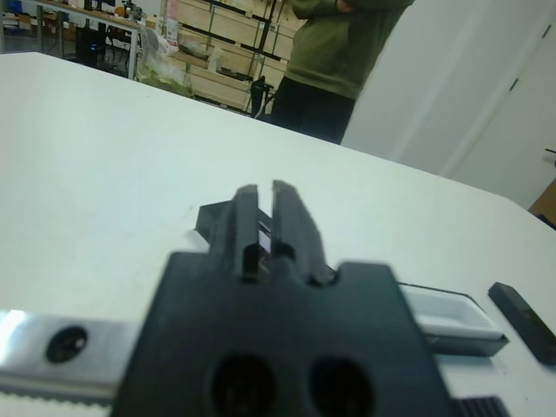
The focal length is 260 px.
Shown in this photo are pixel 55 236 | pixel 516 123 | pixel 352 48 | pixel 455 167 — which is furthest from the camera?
pixel 455 167

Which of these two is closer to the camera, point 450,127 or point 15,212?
point 15,212

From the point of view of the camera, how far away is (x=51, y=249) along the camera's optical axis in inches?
6.98

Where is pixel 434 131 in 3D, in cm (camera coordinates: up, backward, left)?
(75.0, -242.8, -161.5)

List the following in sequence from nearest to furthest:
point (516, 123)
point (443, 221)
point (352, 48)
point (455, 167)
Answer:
point (443, 221)
point (352, 48)
point (516, 123)
point (455, 167)

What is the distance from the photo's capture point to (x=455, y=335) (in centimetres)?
18.6

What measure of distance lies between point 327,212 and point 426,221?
193 millimetres

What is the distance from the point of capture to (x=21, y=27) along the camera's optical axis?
2.584m

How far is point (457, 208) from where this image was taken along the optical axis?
0.512 metres

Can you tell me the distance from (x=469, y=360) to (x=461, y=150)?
2.923 metres

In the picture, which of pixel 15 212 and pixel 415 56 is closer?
pixel 15 212

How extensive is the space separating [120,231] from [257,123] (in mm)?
461

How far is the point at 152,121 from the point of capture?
1.405ft

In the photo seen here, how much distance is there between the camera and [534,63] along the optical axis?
1.973 meters

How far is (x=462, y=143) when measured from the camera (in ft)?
7.945

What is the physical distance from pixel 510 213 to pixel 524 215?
2.50 inches

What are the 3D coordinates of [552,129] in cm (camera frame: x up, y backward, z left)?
(58.4, -176.4, -208.2)

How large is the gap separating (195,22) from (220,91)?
64.0 cm

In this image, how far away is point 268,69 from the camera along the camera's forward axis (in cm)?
254.3

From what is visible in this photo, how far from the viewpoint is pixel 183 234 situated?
228 millimetres

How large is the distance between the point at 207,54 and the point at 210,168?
2574mm

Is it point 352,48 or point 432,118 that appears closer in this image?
point 352,48

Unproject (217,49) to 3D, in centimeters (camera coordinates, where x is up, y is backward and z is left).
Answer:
(152.6, -243.1, 45.1)
